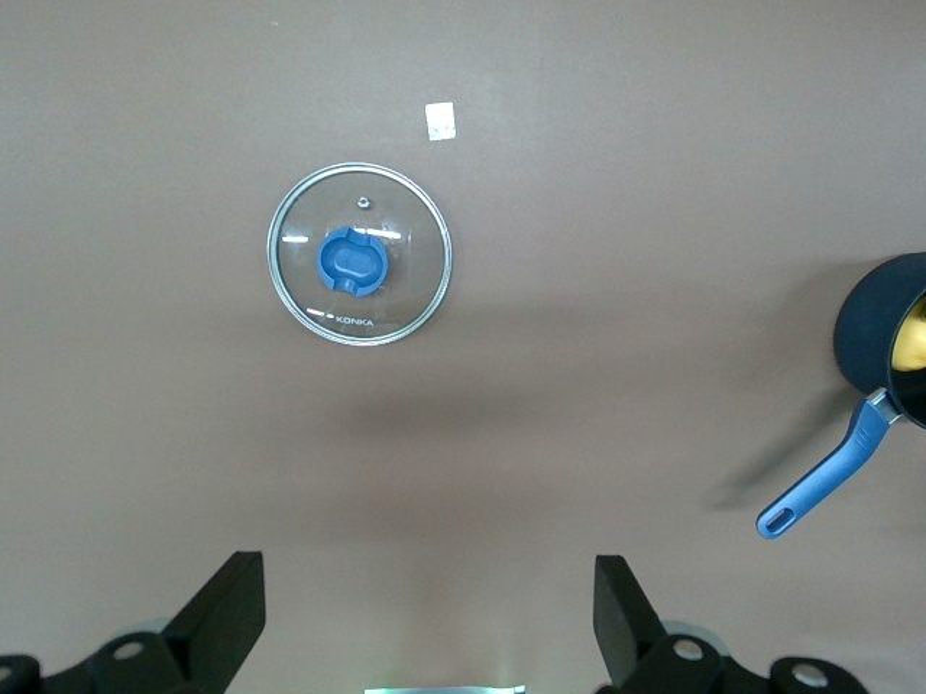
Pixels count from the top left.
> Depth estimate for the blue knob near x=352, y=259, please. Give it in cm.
Looks like 49.7 centimeters.
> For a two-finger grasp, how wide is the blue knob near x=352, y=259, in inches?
I'd say 2.4 inches.
